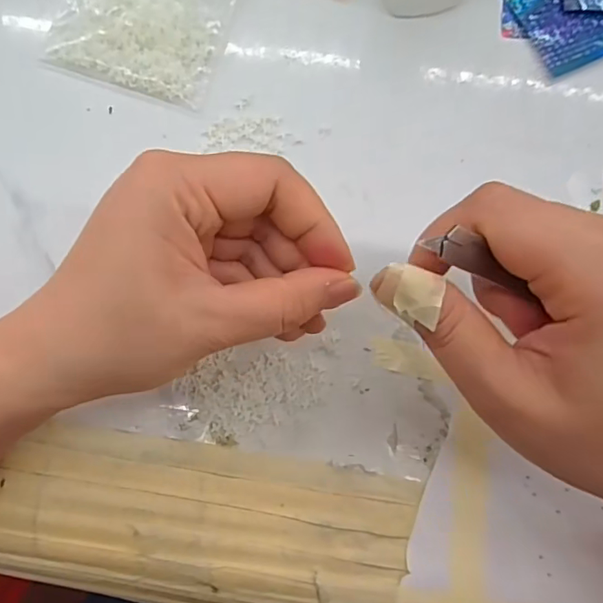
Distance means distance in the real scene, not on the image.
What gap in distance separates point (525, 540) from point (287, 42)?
0.874ft

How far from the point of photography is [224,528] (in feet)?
0.695

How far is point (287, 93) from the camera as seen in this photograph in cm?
27.4

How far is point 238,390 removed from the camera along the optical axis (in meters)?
0.230

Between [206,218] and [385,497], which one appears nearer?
[206,218]

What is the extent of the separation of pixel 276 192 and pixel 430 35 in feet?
0.562

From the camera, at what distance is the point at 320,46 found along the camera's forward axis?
0.282 m

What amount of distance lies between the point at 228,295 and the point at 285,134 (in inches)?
5.05

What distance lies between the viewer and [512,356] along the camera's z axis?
0.173m

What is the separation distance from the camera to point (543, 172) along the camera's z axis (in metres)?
0.280

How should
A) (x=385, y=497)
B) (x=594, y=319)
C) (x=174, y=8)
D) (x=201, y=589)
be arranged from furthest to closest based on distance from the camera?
(x=174, y=8) → (x=385, y=497) → (x=201, y=589) → (x=594, y=319)

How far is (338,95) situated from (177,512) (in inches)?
8.67

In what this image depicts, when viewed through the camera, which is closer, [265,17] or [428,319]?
[428,319]

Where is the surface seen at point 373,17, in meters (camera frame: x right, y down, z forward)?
(0.033, -0.146, 0.290)

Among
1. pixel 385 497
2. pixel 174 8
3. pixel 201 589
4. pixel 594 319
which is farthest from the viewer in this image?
pixel 174 8

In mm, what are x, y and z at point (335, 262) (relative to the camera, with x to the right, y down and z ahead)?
(10, -13, 187)

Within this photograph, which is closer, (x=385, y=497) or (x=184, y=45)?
(x=385, y=497)

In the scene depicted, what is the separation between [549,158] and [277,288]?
17.7 cm

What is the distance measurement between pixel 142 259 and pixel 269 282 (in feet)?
0.149

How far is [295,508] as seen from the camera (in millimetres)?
218

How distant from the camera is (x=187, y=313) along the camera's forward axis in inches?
6.38

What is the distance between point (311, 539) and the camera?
8.48 inches

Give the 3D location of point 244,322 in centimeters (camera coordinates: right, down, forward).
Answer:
(-2.1, 0.8, 17.1)
